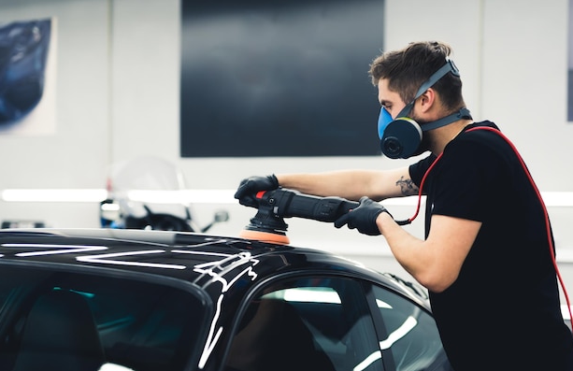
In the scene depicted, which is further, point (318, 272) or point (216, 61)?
point (216, 61)

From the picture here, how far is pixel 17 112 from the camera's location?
7.97 metres

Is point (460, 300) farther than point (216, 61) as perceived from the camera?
No

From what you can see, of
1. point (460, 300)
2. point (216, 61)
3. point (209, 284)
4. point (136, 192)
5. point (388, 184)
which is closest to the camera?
point (209, 284)

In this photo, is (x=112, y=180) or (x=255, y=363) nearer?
(x=255, y=363)

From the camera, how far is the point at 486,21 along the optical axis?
585cm

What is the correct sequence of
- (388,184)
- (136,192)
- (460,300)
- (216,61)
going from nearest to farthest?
(460,300), (388,184), (136,192), (216,61)

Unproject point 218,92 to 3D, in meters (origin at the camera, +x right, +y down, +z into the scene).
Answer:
(-0.76, -1.03, 6.91)

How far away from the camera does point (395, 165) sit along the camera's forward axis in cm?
613

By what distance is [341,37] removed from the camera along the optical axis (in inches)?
251

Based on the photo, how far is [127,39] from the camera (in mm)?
7318

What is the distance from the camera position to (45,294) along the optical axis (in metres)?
1.58

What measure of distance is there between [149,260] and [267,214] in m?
0.55

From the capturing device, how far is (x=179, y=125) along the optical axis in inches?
280

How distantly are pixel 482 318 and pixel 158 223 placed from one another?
9.56 feet

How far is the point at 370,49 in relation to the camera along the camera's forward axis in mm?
6308

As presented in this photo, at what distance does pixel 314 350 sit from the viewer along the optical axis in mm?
1682

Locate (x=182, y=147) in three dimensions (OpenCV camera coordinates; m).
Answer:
(-1.19, -0.44, 7.09)

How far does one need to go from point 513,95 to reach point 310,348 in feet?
15.6

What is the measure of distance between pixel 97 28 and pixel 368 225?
6578mm

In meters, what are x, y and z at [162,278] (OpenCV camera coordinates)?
(-0.28, 0.21, 1.41)

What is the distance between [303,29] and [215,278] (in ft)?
17.7

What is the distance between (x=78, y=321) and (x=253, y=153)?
5.29 m
